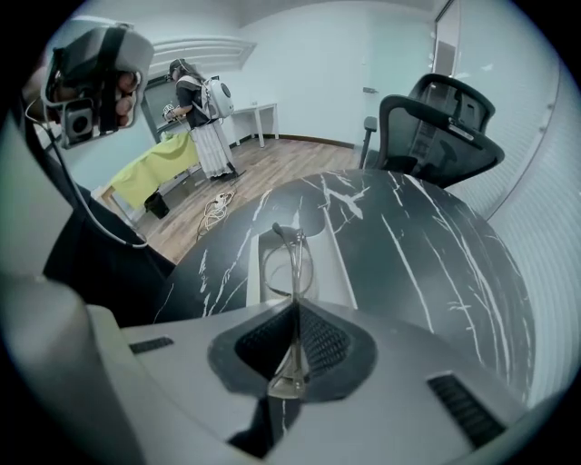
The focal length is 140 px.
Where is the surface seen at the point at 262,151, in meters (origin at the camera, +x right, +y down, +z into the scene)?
(-0.541, -1.404, 2.199)

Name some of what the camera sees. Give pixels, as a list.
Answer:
- black office chair (436,128)
- person (204,110)
- open grey glasses case (330,278)
- round black marble table (436,246)

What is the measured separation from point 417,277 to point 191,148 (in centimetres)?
214.9

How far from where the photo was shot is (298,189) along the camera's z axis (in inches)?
9.94

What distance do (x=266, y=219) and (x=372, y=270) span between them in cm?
16.5

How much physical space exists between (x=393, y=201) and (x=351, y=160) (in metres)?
2.058

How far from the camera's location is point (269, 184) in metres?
1.531

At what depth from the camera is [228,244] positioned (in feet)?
0.612

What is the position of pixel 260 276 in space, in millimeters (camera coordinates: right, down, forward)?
(-38, 52, 148)

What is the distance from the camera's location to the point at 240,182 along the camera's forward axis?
161.1 cm

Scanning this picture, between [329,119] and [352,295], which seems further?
[329,119]

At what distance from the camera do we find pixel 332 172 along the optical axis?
286 millimetres

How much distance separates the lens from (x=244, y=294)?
0.471 ft

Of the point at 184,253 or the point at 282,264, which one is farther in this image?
the point at 184,253

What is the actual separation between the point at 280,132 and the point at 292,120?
36.9cm

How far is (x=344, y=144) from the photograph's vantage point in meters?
2.146

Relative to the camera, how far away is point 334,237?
181 mm

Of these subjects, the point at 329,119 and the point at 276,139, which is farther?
the point at 276,139
